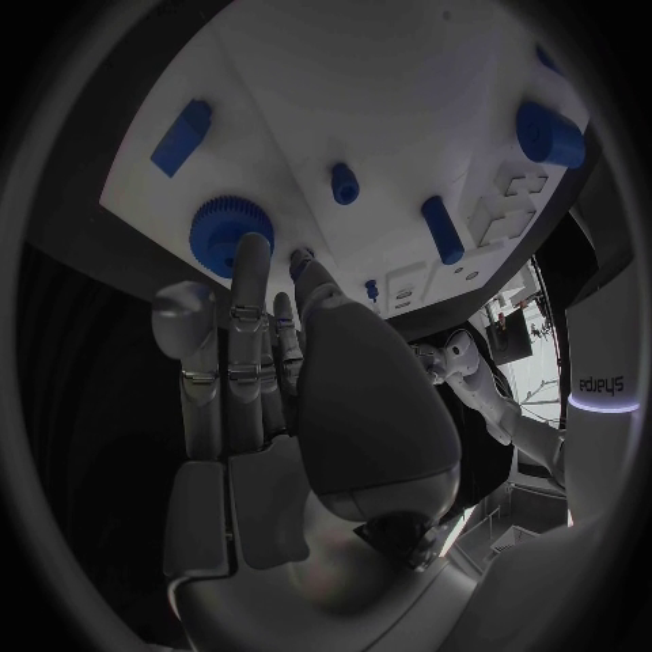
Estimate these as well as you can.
<question>how far away is the spot at pixel <181, 269> from the round blue toothed gear seen at <215, 234>
(Unit: centimeters) Answer in a sentence.</question>
<answer>In the real scene, the round blue toothed gear seen at <215, 234> and the spot at pixel <181, 269> are separated by 7.4 centimeters, point to point.</answer>
<question>how far away is the spot at pixel <300, 181> from the spot at pixel <424, 322>
(Unit: centimeters) Answer in a sentence.</question>
<answer>In the real scene, the spot at pixel <424, 322> and the spot at pixel <300, 181> are separated by 46.1 centimeters, point to point.</answer>
<question>how far away is the spot at pixel <474, 246> from the spot at pixel <389, 257>
(Unit: centimeters) Answer in a sentence.</question>
<answer>In the real scene, the spot at pixel <389, 257> and the spot at pixel <474, 246> are separated by 12.4 centimeters, point to point.</answer>
